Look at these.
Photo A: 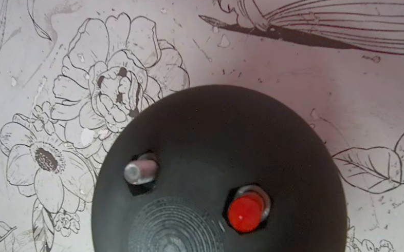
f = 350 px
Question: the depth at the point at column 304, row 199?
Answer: In this image, the depth of the point at column 304, row 199 is roughly 4.8 inches.

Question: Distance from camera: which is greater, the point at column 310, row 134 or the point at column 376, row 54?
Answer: Between the point at column 310, row 134 and the point at column 376, row 54, the one lying at greater depth is the point at column 376, row 54.

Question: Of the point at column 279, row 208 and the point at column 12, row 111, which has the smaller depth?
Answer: Measured from the camera, the closer of the point at column 279, row 208 and the point at column 12, row 111 is the point at column 279, row 208.

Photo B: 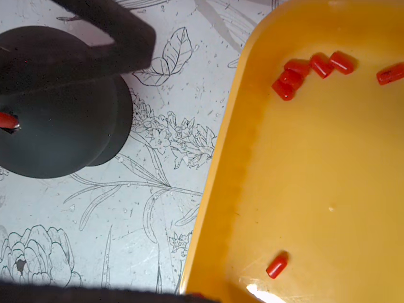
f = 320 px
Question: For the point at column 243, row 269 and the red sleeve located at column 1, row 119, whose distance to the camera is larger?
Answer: Ranking the point at column 243, row 269 and the red sleeve located at column 1, row 119 by depth, the farther comes out as the point at column 243, row 269.

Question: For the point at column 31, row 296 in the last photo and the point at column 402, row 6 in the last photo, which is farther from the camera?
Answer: For the point at column 31, row 296 in the last photo versus the point at column 402, row 6 in the last photo, the deeper object is the point at column 402, row 6 in the last photo.

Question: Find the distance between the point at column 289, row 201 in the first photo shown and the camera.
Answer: Along the camera's viewing axis, the point at column 289, row 201 in the first photo shown is 4.7 inches out.

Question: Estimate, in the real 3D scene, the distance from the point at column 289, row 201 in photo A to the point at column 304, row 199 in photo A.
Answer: In the real scene, the point at column 289, row 201 in photo A and the point at column 304, row 199 in photo A are separated by 0.3 inches, point to point.

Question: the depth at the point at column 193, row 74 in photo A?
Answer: The point at column 193, row 74 in photo A has a depth from the camera of 9.4 inches.

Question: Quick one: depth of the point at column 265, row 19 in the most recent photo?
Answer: The point at column 265, row 19 in the most recent photo lies at roughly 8.3 inches from the camera.

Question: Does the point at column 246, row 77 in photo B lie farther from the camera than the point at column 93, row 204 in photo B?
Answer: No

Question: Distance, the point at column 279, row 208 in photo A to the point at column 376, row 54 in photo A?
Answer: distance from the point at column 279, row 208 in photo A to the point at column 376, row 54 in photo A is roughly 5.3 inches

